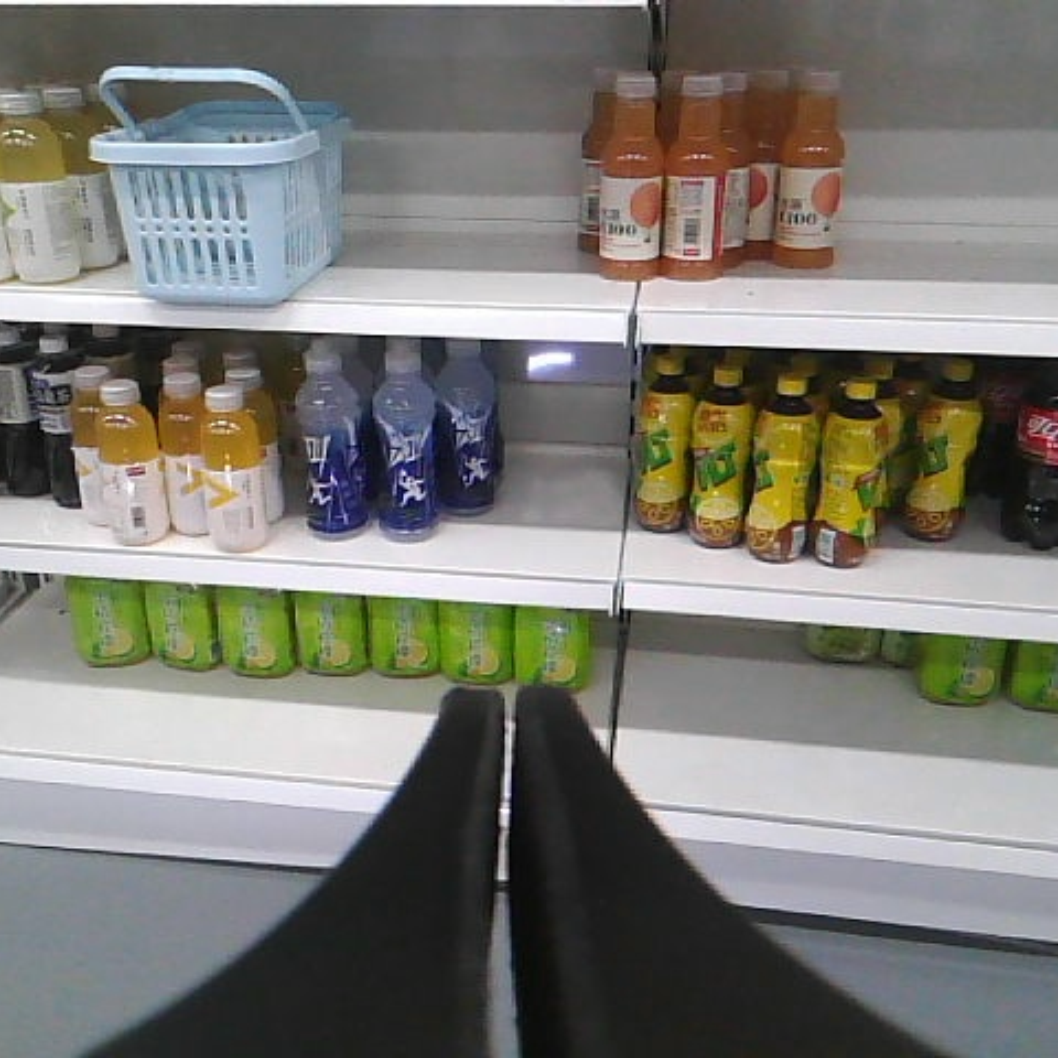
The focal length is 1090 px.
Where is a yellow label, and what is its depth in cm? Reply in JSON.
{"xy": [948, 428], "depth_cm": 117.4}
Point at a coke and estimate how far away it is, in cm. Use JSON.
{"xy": [1056, 424], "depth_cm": 115.7}
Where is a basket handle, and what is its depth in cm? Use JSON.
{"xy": [170, 76], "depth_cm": 97.0}
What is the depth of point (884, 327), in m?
1.006
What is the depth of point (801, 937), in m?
1.243
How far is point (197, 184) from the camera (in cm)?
100.2
